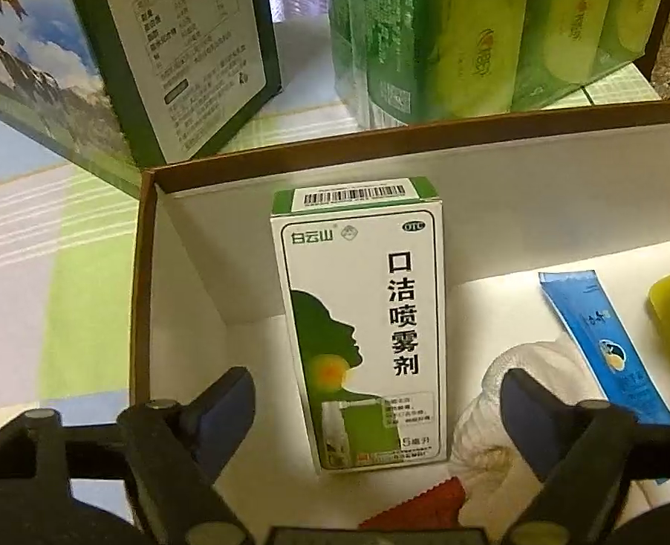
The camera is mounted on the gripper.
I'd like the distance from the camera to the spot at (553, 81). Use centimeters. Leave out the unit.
33.6

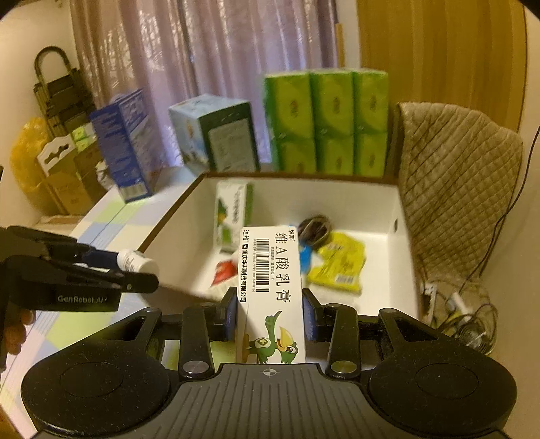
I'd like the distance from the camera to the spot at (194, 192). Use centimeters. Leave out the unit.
42.5

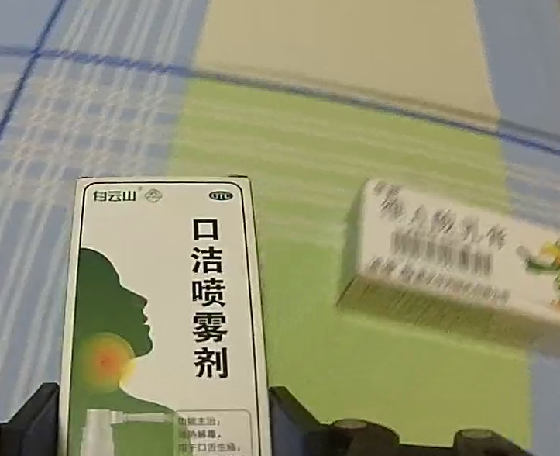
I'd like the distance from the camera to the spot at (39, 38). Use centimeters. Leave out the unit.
24.3

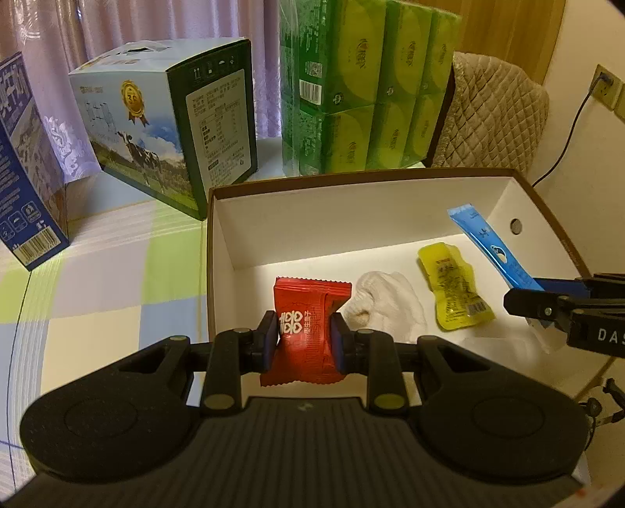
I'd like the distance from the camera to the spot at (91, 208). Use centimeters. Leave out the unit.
36.8

